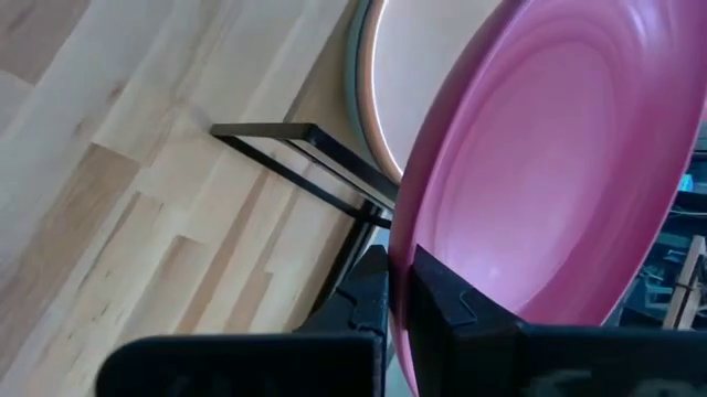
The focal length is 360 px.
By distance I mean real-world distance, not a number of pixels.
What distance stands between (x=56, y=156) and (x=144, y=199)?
0.219 ft

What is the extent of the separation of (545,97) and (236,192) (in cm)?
29.4

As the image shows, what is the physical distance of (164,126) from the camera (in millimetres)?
306

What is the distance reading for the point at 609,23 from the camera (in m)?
0.138

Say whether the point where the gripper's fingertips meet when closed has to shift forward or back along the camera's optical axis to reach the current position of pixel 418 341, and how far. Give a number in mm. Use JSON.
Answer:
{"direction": "back", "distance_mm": 28}

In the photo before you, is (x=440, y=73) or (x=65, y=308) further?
(x=65, y=308)

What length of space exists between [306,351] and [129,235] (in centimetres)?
33.3

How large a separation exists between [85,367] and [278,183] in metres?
0.233

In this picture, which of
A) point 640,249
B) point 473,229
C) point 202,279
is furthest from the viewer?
point 202,279

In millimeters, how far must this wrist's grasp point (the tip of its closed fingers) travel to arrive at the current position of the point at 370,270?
25

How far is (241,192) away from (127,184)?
9.8 centimetres

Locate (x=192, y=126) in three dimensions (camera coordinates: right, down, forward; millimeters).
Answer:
(-151, -65, 320)

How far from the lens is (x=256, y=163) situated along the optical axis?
363 mm

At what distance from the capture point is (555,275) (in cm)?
17.6

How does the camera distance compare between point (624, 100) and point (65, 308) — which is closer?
point (624, 100)

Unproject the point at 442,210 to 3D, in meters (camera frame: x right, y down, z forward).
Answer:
(0.029, 0.004, 0.126)

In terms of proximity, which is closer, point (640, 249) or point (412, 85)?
point (640, 249)

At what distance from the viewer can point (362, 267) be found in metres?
0.088

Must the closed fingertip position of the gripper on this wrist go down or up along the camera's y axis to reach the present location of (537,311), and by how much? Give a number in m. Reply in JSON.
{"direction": "down", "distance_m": 0.035}

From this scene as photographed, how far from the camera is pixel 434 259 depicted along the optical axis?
93mm

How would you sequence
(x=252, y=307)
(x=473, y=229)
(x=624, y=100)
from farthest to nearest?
(x=252, y=307) > (x=624, y=100) > (x=473, y=229)

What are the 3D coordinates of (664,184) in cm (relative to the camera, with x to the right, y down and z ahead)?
(15.5, -0.7, 18.1)

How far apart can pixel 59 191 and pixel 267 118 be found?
18.1 cm

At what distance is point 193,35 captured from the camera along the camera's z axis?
0.307m

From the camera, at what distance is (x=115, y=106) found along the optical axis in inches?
11.11

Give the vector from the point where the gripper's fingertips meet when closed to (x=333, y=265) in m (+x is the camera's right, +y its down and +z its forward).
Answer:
(-0.045, 0.064, 0.339)

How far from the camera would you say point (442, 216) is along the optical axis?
127 mm
